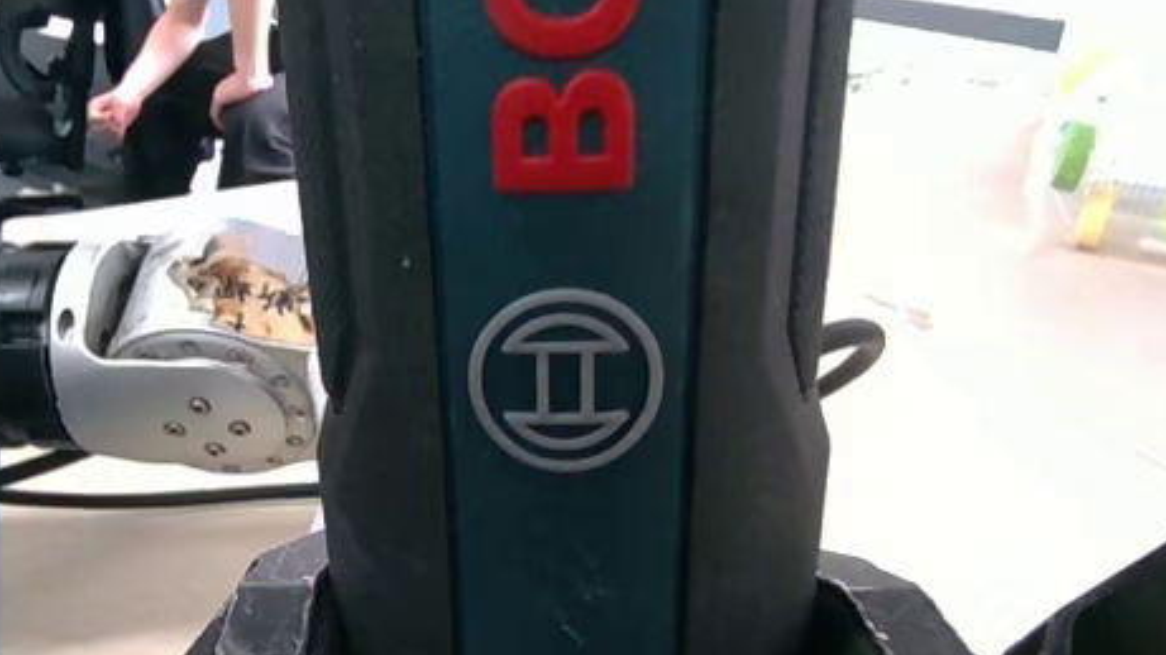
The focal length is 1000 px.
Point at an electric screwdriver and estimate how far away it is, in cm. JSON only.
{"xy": [570, 59], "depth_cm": 5.6}
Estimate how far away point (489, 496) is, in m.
0.063
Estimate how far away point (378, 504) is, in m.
0.066
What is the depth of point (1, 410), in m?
0.260
